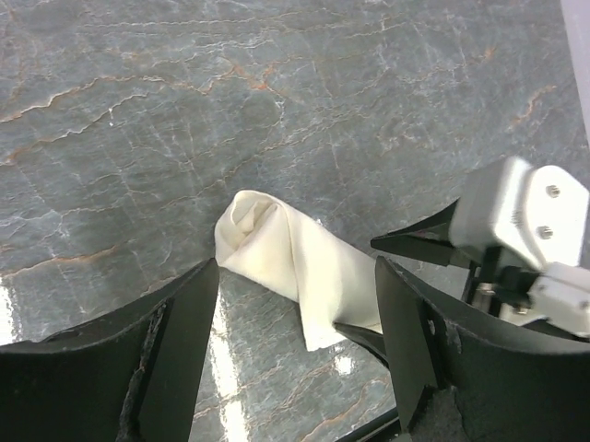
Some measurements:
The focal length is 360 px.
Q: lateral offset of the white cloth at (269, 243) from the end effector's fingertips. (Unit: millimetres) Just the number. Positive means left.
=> 19
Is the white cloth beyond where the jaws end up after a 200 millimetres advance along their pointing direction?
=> no
